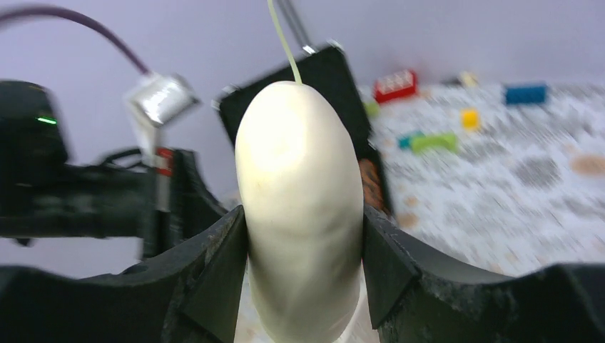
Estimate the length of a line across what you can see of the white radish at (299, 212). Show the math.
Real span ≈ 4.7 cm
Edges: (245, 219), (363, 205)
Span in the image = √((363 - 245)² + (219 - 205)²) = 119 px
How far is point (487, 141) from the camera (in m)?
0.524
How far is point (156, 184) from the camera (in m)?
0.237
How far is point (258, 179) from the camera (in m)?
0.108
